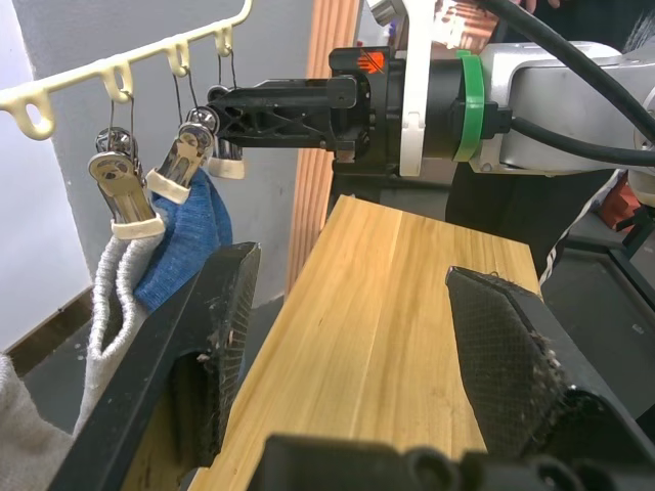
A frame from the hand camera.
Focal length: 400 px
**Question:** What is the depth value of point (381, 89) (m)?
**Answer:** 0.169 m

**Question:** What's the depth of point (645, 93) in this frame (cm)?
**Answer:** 15.8 cm

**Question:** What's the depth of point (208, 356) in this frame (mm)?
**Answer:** 61 mm

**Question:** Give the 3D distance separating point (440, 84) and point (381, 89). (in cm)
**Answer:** 2.6 cm

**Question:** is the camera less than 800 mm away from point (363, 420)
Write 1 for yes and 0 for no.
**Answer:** 1

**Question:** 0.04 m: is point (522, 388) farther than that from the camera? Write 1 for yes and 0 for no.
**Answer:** 1

